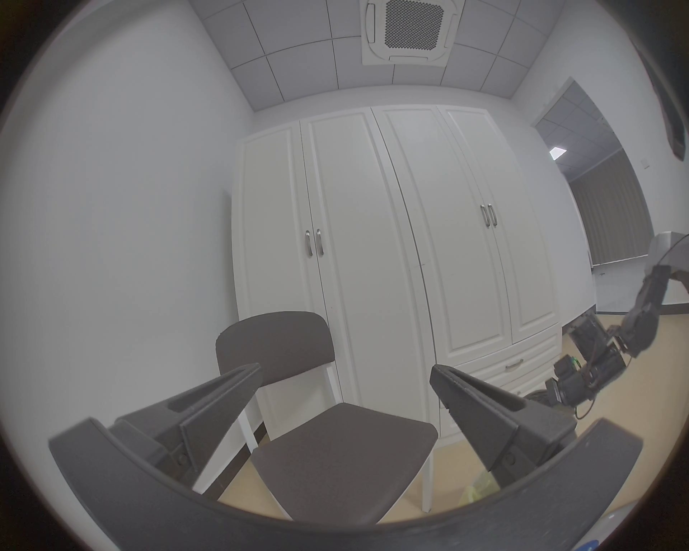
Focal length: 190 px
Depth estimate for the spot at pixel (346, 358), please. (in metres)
0.697
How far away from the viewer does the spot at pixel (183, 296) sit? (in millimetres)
664
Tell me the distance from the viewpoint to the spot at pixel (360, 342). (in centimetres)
69.9
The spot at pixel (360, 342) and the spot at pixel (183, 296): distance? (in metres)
0.794
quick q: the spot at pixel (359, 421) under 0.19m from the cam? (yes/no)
No.
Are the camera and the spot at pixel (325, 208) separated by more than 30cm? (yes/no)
Yes.
